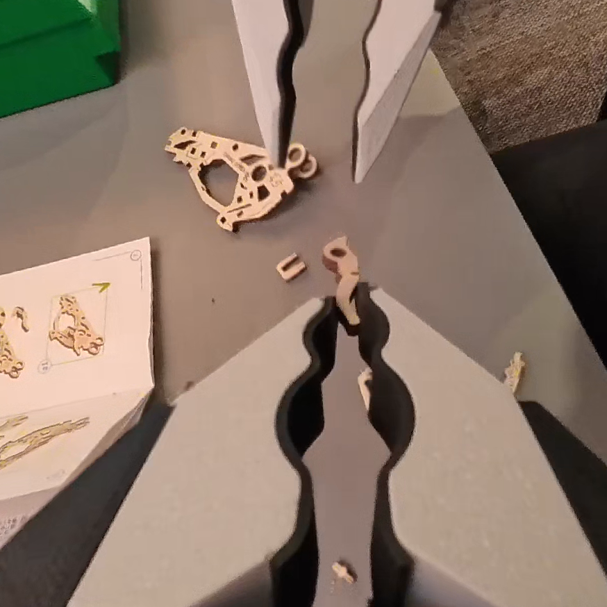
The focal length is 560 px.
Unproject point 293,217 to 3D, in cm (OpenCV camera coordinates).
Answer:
(-0.4, -4.6, 31.5)

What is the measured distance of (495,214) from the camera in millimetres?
286

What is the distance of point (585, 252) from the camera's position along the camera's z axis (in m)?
0.328

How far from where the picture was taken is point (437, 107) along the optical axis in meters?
0.322

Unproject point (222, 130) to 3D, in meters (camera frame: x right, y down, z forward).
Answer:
(-0.047, -0.102, 0.352)

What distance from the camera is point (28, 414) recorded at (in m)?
0.297

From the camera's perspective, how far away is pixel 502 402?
9.1cm

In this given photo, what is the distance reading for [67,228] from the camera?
1.150ft

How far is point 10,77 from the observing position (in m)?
0.369

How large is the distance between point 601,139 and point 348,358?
23.0 cm

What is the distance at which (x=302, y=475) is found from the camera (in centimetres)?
8.0

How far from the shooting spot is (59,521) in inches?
2.93

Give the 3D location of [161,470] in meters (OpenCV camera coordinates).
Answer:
(-0.021, 0.025, 0.082)
